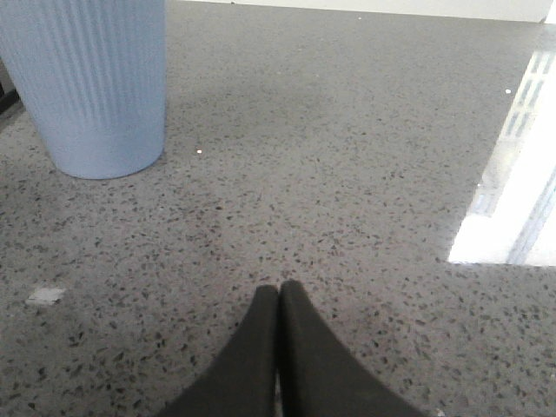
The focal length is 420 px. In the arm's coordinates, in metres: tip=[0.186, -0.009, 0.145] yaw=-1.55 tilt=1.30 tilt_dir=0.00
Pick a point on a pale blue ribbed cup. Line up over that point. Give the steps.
Pale blue ribbed cup: pixel (91, 82)
Going straight down, the gripper lands at: (280, 376)
Gap right in the image ≈ -0.077 m
Gap up in the image ≈ 0.097 m
Image right, in the arm's axes = (cos(yaw), sin(yaw)) = (cos(-1.55), sin(-1.55)) = (0.021, -1.000)
Image up, in the arm's axes = (-sin(yaw), cos(yaw)) = (1.000, 0.021)
Move = gap right × image right + gap up × image up = -0.077 × (0.021, -1.000) + 0.097 × (1.000, 0.021) = (0.095, 0.079) m
New position = tip + move = (0.186, -0.009) + (0.095, 0.079) = (0.281, 0.070) m
Distance to move = √(0.095² + 0.079²) = 0.124 m
Lined up to begin with (within 0.02 m)? 0.124 ≥ 0.02, so no
